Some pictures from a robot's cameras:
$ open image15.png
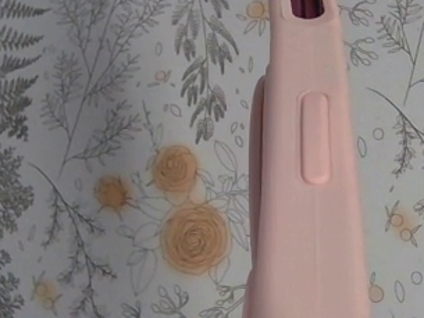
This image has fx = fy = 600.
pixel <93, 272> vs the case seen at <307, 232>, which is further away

pixel <93, 272>

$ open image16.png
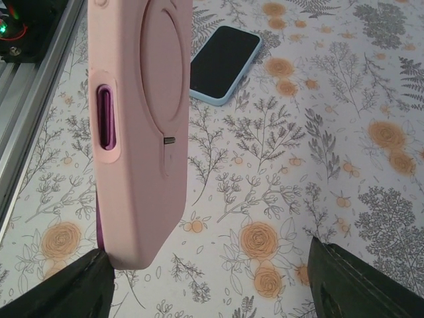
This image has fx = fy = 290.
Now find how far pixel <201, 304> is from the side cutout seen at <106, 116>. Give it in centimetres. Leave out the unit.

23.0

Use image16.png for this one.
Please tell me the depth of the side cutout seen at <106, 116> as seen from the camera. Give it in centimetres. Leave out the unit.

8.6

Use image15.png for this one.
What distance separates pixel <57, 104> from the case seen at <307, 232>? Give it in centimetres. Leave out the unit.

32.2

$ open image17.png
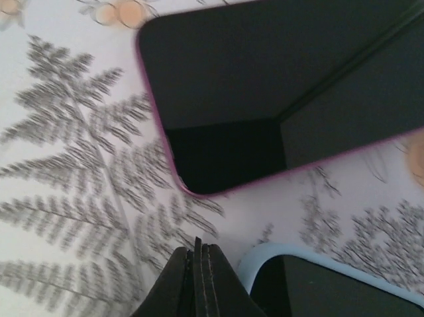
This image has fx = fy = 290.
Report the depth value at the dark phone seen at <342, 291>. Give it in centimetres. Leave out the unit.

9.6

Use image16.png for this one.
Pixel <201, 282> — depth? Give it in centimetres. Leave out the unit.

27.1

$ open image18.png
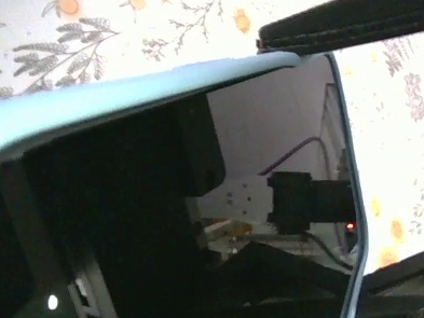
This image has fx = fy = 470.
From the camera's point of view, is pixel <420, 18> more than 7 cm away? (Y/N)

Y

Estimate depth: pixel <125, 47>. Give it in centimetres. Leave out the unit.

29.6

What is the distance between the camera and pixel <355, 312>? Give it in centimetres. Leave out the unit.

12.4

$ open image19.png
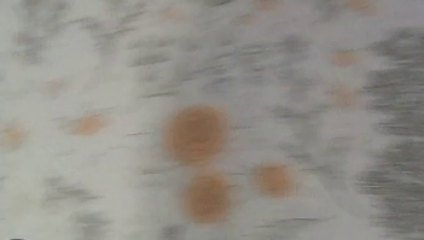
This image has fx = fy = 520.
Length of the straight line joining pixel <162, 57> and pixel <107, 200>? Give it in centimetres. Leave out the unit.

9.9

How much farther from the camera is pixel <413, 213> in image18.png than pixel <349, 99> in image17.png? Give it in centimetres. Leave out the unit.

33.9

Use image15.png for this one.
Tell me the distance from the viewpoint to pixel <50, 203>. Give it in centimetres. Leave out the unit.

36.4

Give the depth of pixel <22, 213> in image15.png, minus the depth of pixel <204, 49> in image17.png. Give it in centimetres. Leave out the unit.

26.1

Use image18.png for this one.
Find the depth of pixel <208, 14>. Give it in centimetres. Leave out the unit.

34.6

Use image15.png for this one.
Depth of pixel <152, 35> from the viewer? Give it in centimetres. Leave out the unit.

36.4

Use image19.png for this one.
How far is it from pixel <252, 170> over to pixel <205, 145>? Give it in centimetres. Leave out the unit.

3.2

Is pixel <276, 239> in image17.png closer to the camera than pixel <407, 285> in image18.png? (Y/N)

Y

